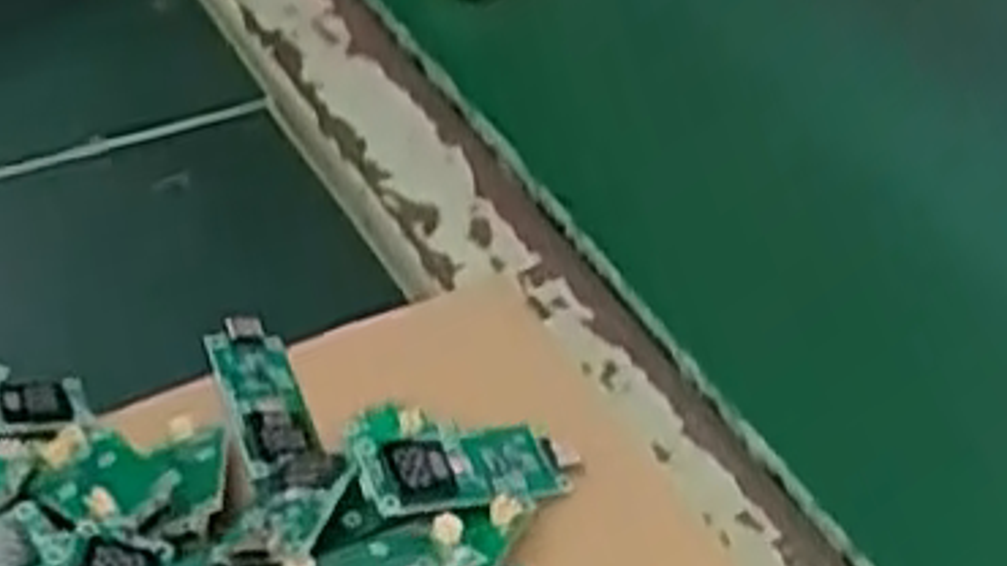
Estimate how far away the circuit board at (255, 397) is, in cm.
34.5
